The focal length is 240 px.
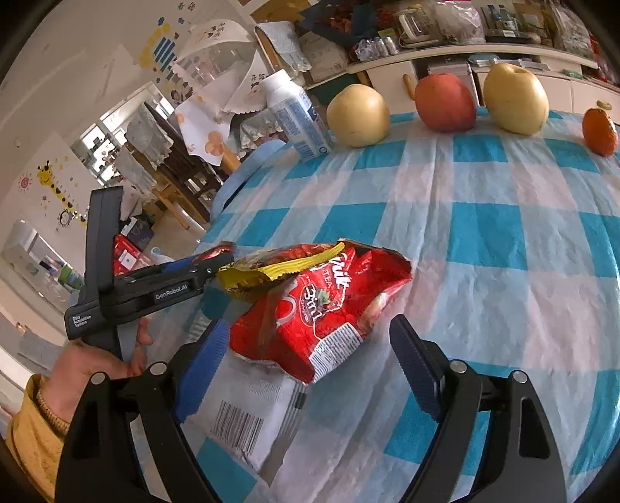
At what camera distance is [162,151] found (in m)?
1.041

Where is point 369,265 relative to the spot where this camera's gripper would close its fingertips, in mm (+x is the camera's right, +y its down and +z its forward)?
(31, -31, 1)

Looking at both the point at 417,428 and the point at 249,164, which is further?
the point at 249,164

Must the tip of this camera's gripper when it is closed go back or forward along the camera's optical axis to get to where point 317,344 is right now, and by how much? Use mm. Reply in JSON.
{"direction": "back", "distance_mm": 23}

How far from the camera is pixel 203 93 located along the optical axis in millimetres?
896

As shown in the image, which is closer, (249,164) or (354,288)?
(354,288)

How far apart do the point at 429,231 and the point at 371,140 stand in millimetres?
161

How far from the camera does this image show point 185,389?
65 millimetres

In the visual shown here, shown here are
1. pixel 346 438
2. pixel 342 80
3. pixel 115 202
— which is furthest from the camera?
pixel 342 80

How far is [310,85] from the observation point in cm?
116.1

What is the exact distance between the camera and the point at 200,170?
124.9 cm

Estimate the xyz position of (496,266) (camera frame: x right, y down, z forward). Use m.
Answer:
(0.108, 0.006, 0.109)

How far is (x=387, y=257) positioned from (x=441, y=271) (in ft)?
0.126

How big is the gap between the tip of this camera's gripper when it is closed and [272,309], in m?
0.029

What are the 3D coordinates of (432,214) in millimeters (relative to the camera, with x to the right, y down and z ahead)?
(88, -30, 157)

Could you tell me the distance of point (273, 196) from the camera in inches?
11.68

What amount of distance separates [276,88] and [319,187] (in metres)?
0.145

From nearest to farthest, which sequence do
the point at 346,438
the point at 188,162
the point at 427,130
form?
the point at 346,438 < the point at 427,130 < the point at 188,162

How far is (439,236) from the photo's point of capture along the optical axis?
143 millimetres

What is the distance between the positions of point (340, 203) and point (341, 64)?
51.18 inches

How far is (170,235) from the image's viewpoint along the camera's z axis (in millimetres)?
2155

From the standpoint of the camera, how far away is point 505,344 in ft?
0.274

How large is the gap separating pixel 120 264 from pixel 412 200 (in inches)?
122.78

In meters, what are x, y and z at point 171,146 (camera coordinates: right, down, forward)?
(-0.744, -0.579, 1.002)

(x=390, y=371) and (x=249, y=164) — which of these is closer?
(x=390, y=371)

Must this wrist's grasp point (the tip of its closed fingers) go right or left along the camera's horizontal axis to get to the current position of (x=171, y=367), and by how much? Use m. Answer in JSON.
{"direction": "left", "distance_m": 0.053}

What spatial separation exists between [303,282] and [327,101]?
1460 millimetres
